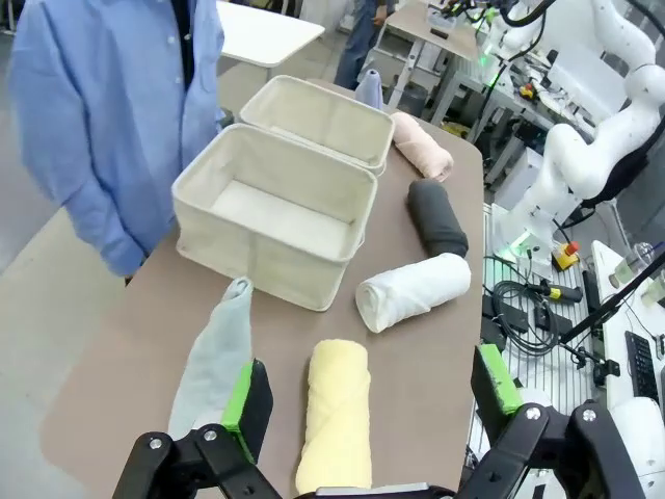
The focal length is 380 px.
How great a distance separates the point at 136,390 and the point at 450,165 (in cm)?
82.4

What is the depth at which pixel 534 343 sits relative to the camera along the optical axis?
838 mm

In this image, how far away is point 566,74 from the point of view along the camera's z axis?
2087 millimetres

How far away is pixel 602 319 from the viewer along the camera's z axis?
89.6cm

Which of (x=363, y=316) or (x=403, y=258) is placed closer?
(x=363, y=316)

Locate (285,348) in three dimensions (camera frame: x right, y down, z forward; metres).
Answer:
(-0.069, 0.143, 0.556)

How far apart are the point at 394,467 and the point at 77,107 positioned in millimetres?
721

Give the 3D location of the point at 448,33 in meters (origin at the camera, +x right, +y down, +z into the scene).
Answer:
(0.822, -1.542, 2.238)

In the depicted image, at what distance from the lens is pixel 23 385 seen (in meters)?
1.04

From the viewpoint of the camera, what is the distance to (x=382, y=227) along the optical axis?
767 millimetres

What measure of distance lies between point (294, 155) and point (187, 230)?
0.23 meters

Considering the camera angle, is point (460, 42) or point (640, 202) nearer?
point (460, 42)

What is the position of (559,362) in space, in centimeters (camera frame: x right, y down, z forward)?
(62.0, 29.3, 86.3)

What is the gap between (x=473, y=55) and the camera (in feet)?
6.85

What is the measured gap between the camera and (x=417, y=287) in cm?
59.9

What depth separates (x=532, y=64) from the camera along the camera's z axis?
262.2cm

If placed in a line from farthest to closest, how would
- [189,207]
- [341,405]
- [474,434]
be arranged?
[474,434] > [189,207] > [341,405]

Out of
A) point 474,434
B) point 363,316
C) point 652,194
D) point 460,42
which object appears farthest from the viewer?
point 652,194

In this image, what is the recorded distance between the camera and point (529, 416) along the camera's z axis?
0.08 m

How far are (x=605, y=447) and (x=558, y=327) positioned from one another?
104.0cm

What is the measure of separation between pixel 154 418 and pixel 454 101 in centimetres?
321.6

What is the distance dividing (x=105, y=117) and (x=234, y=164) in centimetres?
26.3

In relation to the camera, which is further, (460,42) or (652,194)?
(652,194)
